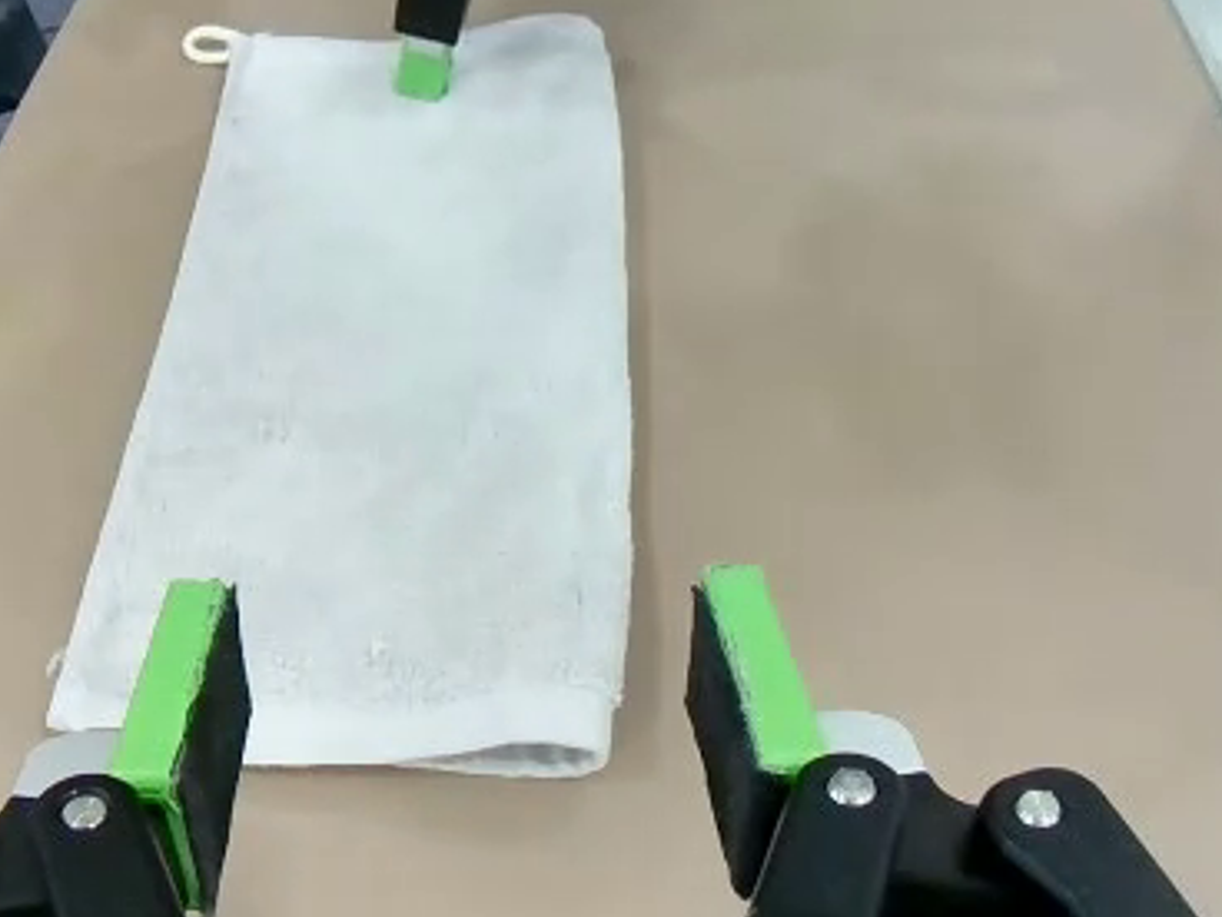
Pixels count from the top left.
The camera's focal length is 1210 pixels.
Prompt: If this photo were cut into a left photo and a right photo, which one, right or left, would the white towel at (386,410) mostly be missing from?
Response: Right

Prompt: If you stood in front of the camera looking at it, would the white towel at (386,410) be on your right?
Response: Yes

